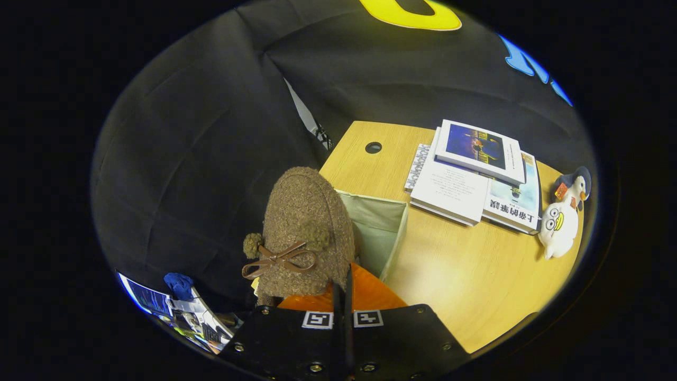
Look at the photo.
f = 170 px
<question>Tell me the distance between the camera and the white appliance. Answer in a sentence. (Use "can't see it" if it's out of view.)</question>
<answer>can't see it</answer>
<question>please estimate depth for point (295, 115)
Answer in a sentence.</question>
<answer>The distance between the lens and point (295, 115) is 0.819 m.</answer>
<question>Depth reading at the light wooden table located at (465, 275)? Answer in a sentence. (Use "can't see it" if it's out of view.)</question>
<answer>In camera coordinates, the light wooden table located at (465, 275) has a depth of 0.282 m.</answer>
<question>How do point (443, 162) and point (376, 84) compare, which is closer to the camera? Answer in a sentence.</question>
<answer>The nearer to the camera, of point (443, 162) and point (376, 84), is point (443, 162).</answer>
<question>At which pixel can you see a small brown bow, and how far away, in m? (Use "can't see it" if it's out of view.)</question>
<answer>(276, 260), 0.111 m</answer>
<question>Give the pixel coordinates of the pale green cloth storage box. (Use "can't see it" if it's out of view.)</question>
<answer>(381, 227)</answer>
